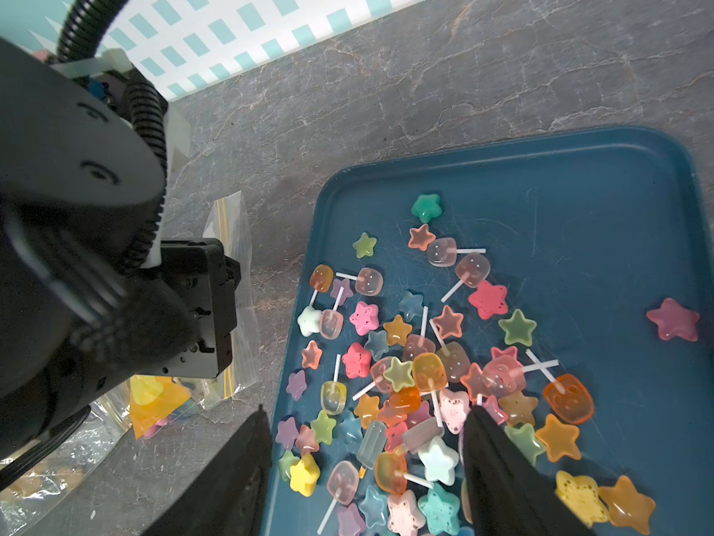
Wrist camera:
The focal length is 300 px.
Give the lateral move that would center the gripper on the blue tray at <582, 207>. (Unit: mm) right by 150 mm
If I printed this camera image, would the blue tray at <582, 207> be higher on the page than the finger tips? yes
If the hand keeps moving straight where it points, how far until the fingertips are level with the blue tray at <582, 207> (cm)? about 14.2 cm
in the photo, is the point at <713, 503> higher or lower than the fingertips lower
